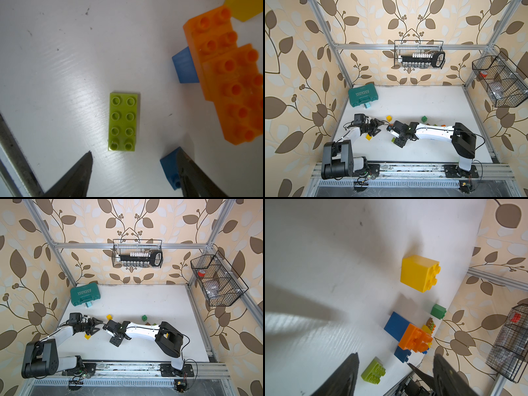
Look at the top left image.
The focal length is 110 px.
Distance from the green brick seen at column 123, row 122 to the tabletop seen at column 49, row 68? I need it in millimetres. Tell me briefly.
Close to 103 millimetres.
depth of the spot at pixel column 118, row 70
I need it in millimetres. Tell me briefly.
Somewhere near 133 millimetres.
Looking at this photo, what's the depth of the spot at pixel column 49, row 28? I need it in millimetres. Answer in a sentence.
The spot at pixel column 49, row 28 sits about 123 millimetres away.
From this vantage point, how far off is the spot at pixel column 98, row 44? I need it in millimetres. Tell me briefly.
Close to 128 millimetres.
How far from the camera would you say the tabletop seen at column 49, row 68 is? I need it in millimetres. Tell me briefly.
127 millimetres, roughly.
What's the distance to the green brick seen at column 123, row 122 from the camera position? I need it in millimetres. Answer in a sentence.
It's 124 millimetres away.
For my depth test, please say which of the spot at pixel column 82, row 161 and the spot at pixel column 4, row 166 is the farther object. Answer in a sentence.
I think the spot at pixel column 4, row 166.
Distance from the spot at pixel column 49, row 28 to the spot at pixel column 164, row 6? I need it in millimetres. Answer in a sentence.
I'd say 133 millimetres.
